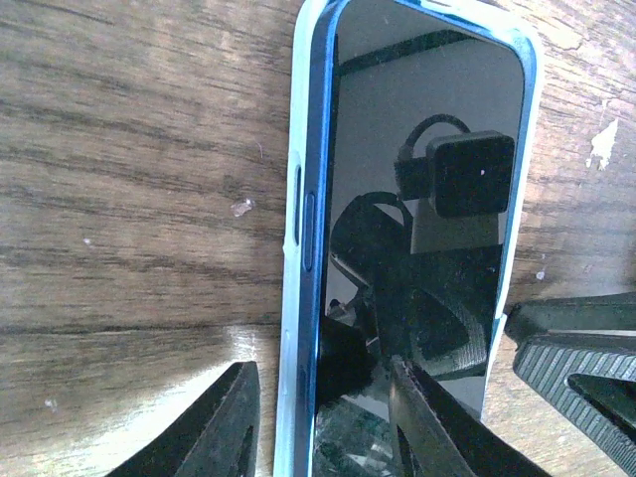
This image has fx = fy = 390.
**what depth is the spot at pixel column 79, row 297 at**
about 85 millimetres

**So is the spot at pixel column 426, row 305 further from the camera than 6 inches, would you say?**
no

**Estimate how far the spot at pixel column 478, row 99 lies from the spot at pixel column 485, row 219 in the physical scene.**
about 33 millimetres

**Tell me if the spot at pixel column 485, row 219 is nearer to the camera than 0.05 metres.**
no

